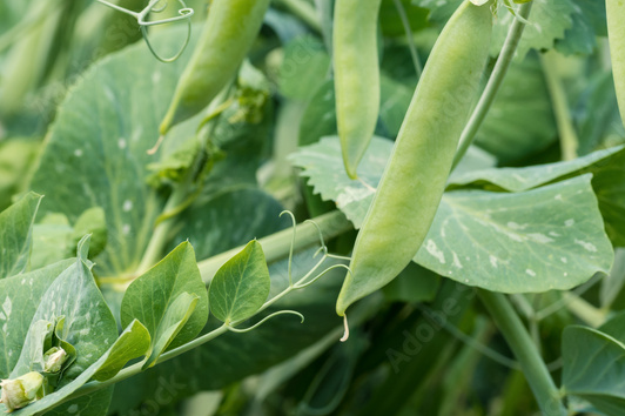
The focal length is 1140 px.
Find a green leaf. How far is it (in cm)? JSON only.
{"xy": [485, 222], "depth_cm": 25.5}
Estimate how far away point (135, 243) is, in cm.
29.7
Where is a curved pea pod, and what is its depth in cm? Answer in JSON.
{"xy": [363, 8], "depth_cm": 24.9}
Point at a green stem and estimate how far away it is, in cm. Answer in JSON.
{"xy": [521, 19], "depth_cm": 22.0}
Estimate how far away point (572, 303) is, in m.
0.32
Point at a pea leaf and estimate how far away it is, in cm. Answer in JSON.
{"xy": [113, 147], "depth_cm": 30.0}
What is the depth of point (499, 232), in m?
0.25
